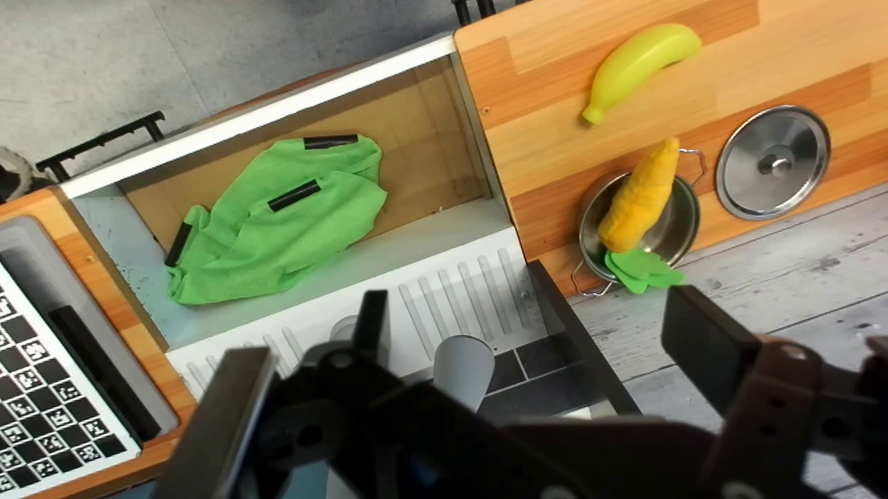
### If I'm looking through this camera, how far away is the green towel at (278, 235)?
That's 19.0 in.

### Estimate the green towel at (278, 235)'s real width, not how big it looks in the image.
My estimate is 4.4 in.

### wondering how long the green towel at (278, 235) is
It measures roughly 9.9 in.

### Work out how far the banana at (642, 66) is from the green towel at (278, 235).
13.4 in

